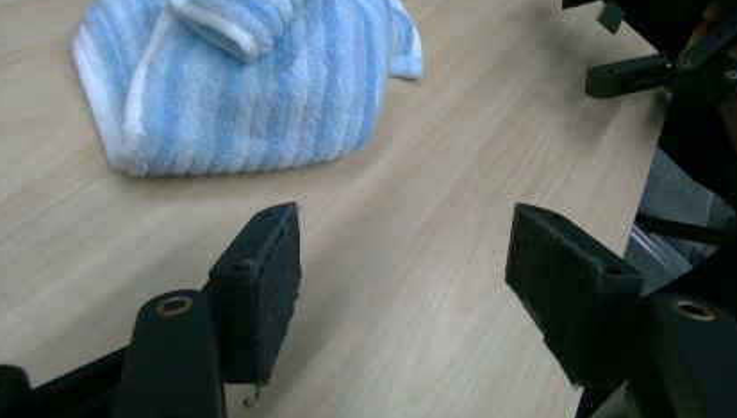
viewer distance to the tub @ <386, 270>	Tub not visible
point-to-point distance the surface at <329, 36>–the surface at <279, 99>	31 mm
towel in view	True
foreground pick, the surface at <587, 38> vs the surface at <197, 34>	The surface at <197, 34>
